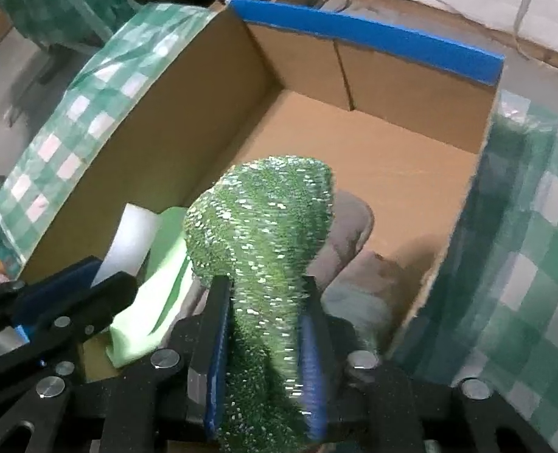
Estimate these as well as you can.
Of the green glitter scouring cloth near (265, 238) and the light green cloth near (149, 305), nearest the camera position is the green glitter scouring cloth.
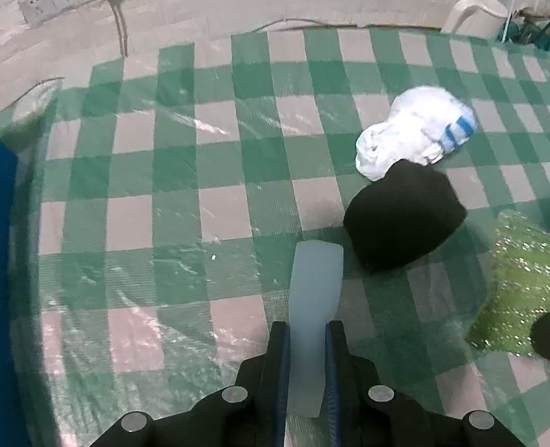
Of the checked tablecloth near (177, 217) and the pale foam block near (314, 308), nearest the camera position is the pale foam block.
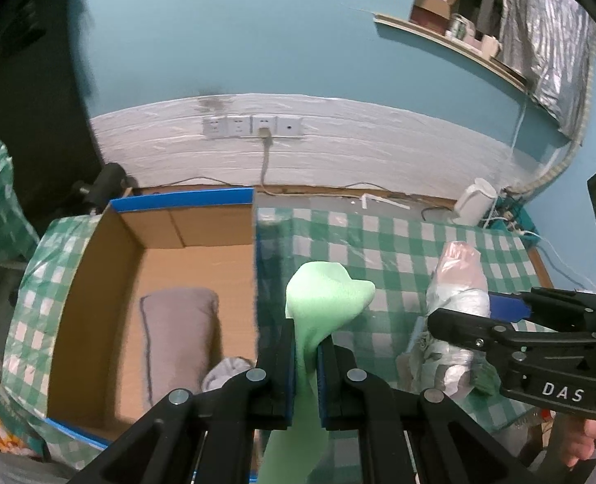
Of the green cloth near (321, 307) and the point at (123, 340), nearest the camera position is the green cloth near (321, 307).
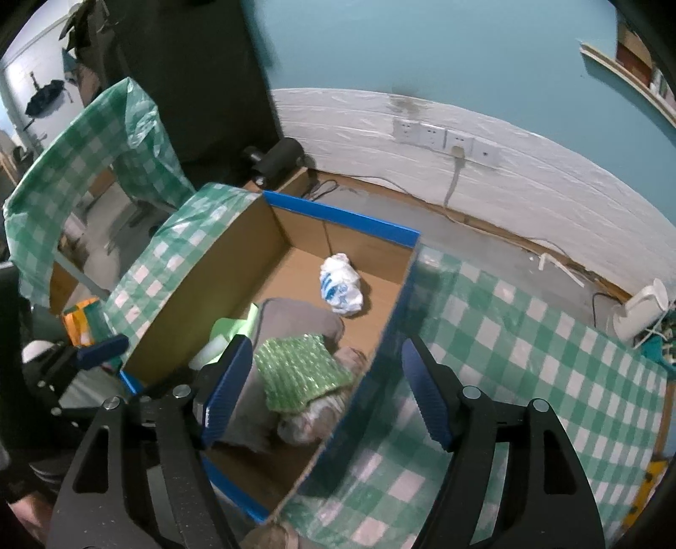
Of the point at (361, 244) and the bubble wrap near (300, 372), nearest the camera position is the bubble wrap near (300, 372).
